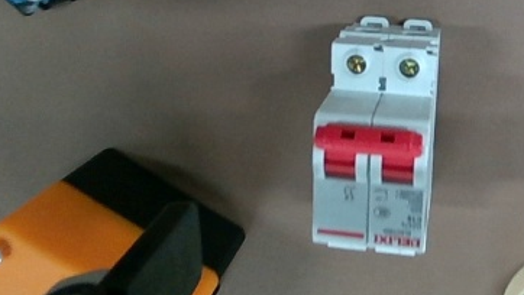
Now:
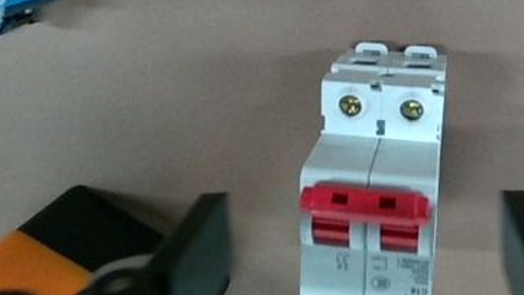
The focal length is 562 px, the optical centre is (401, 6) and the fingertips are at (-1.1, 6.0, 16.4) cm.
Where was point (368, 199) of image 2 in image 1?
[371, 135]
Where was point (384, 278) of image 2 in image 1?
[384, 208]
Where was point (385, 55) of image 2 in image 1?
[387, 27]
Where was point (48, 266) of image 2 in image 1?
[88, 210]
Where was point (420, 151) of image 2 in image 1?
[416, 102]
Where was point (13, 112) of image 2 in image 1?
[55, 79]
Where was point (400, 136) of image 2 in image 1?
[399, 91]
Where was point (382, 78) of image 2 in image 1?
[384, 42]
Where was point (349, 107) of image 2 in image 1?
[355, 66]
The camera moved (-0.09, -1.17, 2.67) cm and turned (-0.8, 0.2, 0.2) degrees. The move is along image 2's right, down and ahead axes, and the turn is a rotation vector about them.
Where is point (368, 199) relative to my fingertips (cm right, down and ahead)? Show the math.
Match in image 1: (371, 135)
Lens distortion: small
Corrected for the turn = (371, 135) rotated by (0.8, -0.2, -0.2) degrees = (370, 127)
Parallax in y = 127 − 199 = -72 px
Pixels from centre = 127 − 6 = 121 px
Depth = (focal length × move down − pixels from centre × move ahead) / parallax = (562 × (-1.17) − 121 × 2.67) / (-72) = (-657.54 − 323.07) / (-72) = -980.61 / (-72) = 13.6 cm
Right of the camera = (x − centre x) × depth / focal length = (368 − 401) × 13.6 / 562 = -0.8 cm
Down from the camera = (y − centre y) × depth / focal length = (199 − 6) × 13.6 / 562 = 4.7 cm
From the fingertips = (right, down, depth) − fingertips = (-0.8, 4.7, 13.6) − (-1.1, 6.0, 16.4) = (0.3, -1.3, -2.8) cm
If I closed now, would that point be between the fingertips? maybe
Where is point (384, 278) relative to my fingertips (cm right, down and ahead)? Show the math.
Match in image 1: (384, 208)
Lens distortion: small
Corrected for the turn = (384, 208) rotated by (0.8, -0.2, -0.2) degrees = (383, 199)
Parallax in y = 199 − 278 = -79 px
Pixels from centre = 199 − 6 = 193 px
Depth = (focal length × move down − pixels from centre × move ahead) / parallax = (562 × (-1.17) − 193 × 2.67) / (-79) = (-657.54 − 515.31) / (-79) = -1172.85 / (-79) = 14.8 cm
Right of the camera = (x − centre x) × depth / focal length = (384 − 401) × 14.8 / 562 = -0.4 cm
Down from the camera = (y − centre y) × depth / focal length = (278 − 6) × 14.8 / 562 = 7.2 cm
From the fingertips = (right, down, depth) − fingertips = (-0.4, 7.2, 14.8) − (-1.1, 6.0, 16.4) = (0.7, 1.2, -1.6) cm
If I closed now, would that point be between the fingertips? maybe
